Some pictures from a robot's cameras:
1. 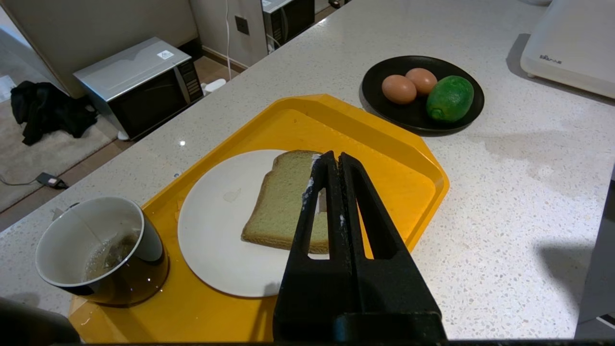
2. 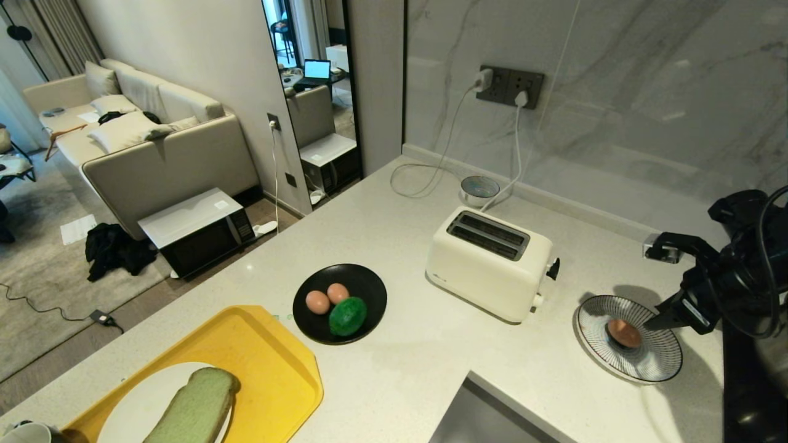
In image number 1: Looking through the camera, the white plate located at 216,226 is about three hundred eighty-five millimetres away.
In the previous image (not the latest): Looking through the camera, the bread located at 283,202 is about three hundred eighty-six millimetres away.
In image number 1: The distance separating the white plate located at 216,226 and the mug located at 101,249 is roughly one hundred twenty-three millimetres.
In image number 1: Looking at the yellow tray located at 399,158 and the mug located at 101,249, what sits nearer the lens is the mug.
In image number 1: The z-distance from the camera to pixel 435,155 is four hundred sixty-eight millimetres.
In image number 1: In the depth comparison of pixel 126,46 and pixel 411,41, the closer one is pixel 411,41.
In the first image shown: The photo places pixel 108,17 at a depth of one thousand five hundred forty-nine millimetres.
